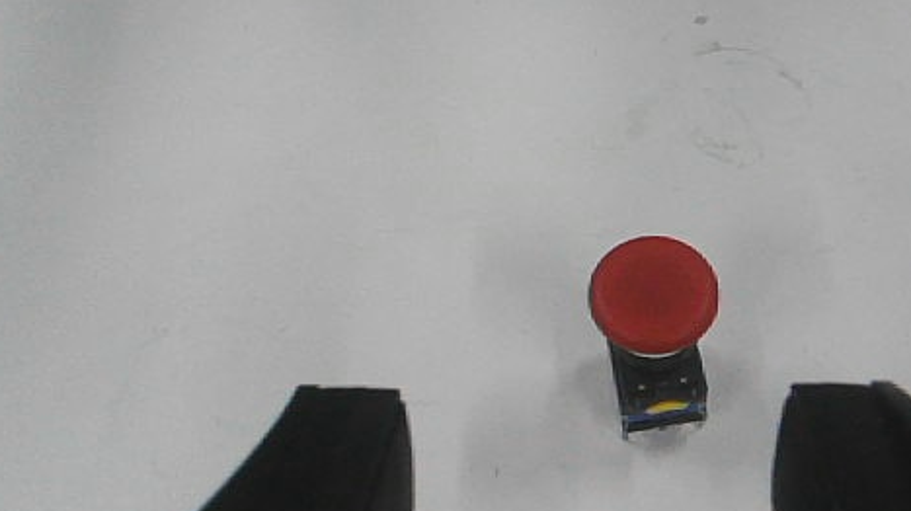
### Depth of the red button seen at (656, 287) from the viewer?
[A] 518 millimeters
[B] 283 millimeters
B

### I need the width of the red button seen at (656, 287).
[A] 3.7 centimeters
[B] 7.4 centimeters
A

